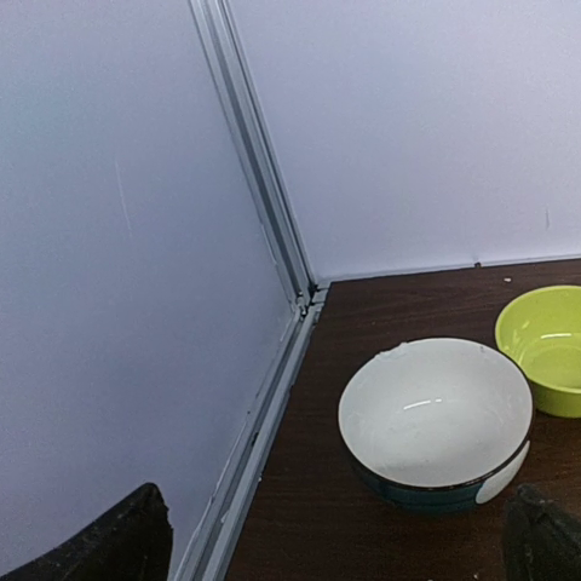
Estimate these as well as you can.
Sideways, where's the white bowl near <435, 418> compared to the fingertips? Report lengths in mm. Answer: 66 millimeters to the right.
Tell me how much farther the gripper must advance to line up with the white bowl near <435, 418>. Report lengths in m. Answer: Roughly 0.141 meters.
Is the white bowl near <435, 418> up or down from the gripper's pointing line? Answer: Down.
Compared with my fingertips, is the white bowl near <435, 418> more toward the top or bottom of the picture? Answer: Top.
